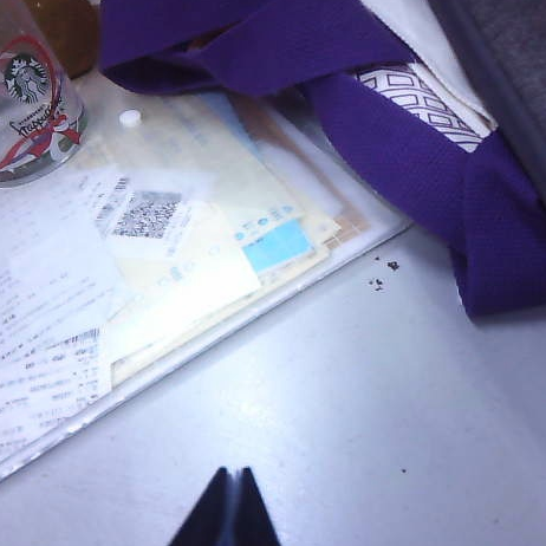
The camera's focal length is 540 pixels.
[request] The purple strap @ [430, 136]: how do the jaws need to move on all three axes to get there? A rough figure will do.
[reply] right: 62 mm, up: 17 mm and forward: 137 mm
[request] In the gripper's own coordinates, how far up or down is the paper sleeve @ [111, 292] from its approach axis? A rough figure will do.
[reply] down: 54 mm
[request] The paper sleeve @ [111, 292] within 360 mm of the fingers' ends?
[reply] yes
